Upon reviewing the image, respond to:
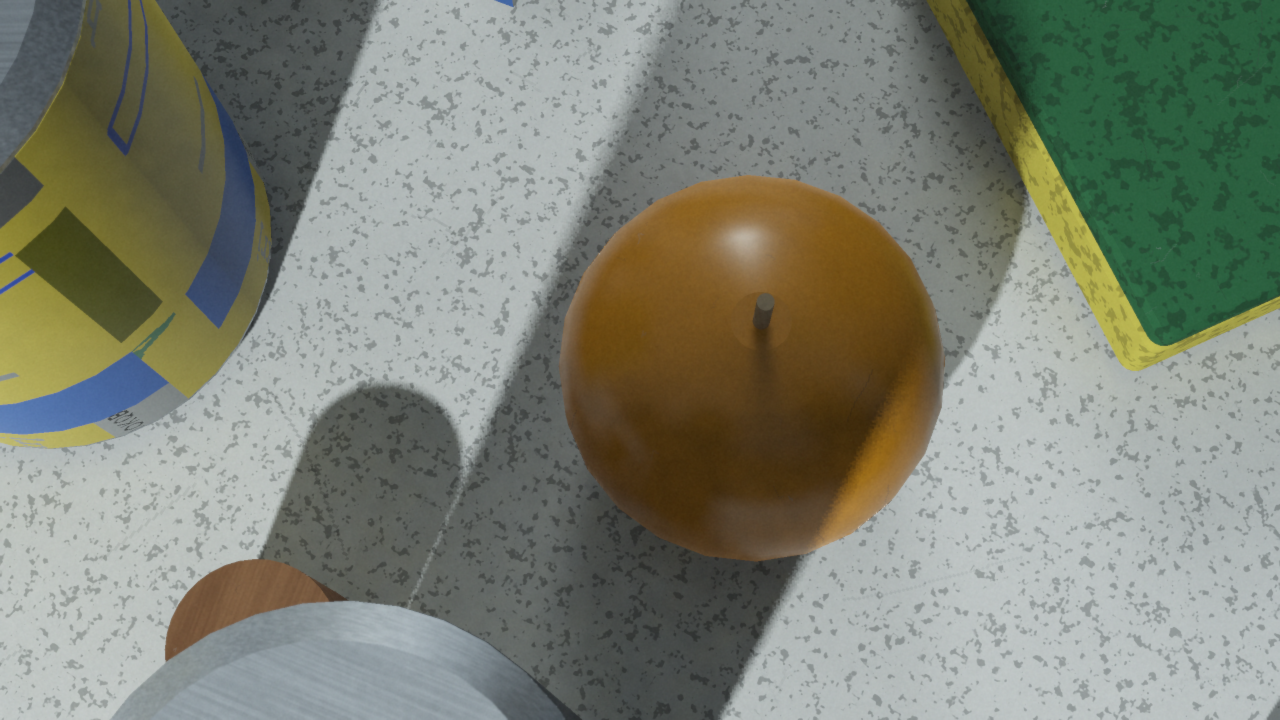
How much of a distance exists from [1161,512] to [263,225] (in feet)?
0.542

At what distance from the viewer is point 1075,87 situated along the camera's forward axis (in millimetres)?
287

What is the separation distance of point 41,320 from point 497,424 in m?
0.088

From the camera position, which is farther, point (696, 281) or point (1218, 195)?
point (1218, 195)

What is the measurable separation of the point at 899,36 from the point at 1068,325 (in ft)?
0.207

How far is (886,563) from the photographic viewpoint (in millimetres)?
292

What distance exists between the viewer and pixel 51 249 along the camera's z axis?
0.725ft

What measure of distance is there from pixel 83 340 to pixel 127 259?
0.055 ft

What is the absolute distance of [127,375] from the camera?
0.885ft

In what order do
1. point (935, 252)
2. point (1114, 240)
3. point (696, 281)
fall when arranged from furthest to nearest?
point (935, 252)
point (1114, 240)
point (696, 281)

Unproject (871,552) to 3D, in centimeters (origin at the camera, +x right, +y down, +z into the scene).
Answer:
(4.0, 3.3, 29.2)

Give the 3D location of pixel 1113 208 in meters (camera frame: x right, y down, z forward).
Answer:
(0.079, -0.025, 0.281)

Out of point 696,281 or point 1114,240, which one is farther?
point 1114,240

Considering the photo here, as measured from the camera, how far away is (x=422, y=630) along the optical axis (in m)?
0.159

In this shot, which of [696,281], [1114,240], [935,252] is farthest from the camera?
[935,252]

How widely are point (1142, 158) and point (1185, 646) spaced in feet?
0.274

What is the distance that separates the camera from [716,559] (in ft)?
0.959

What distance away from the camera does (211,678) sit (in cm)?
15.6

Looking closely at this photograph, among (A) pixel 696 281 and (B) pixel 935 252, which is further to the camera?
(B) pixel 935 252

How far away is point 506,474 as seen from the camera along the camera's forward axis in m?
0.296

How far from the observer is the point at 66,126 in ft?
0.678

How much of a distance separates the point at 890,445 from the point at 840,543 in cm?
4.6

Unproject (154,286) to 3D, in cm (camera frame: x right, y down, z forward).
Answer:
(-7.3, -1.1, 25.4)
